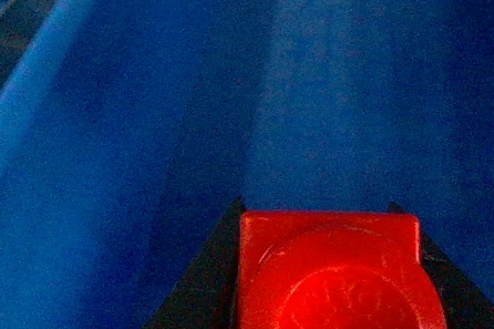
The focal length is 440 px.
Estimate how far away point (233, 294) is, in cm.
7.3
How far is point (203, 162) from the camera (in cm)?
35.8
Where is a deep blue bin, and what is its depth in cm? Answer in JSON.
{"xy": [323, 23], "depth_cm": 45.6}
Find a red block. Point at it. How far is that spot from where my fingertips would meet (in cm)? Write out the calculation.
Where the fingertips would meet: at (311, 213), depth ≈ 10.1 cm
Red block: at (338, 295), depth ≈ 6.4 cm
Ahead = object depth - fingertip depth = 6.4 - 10.1 = -3.7 cm
Right of the fingertips ≈ 0.1 cm
Down from the fingertips ≈ 0.3 cm
Total distance = sqrt(ahead^2 + right^2 + down^2) = sqrt((-3.7)^2 + 0.1^2 + 0.3^2) = 3.7 cm
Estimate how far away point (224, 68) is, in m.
0.42
